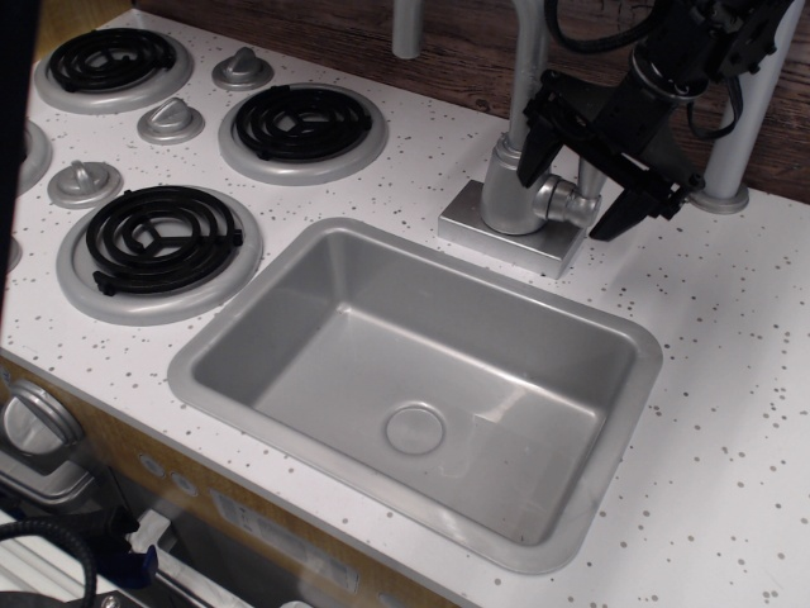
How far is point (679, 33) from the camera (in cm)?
34.7
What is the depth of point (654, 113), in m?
0.377
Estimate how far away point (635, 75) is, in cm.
36.3
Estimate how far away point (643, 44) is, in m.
0.365
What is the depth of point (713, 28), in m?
0.332
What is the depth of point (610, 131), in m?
0.398
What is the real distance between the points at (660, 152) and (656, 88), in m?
0.053
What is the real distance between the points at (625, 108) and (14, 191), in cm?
31.6
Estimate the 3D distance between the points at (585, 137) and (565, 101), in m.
0.026
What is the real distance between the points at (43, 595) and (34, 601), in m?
0.003
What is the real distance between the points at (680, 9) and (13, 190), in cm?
30.2
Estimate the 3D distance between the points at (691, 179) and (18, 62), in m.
0.349
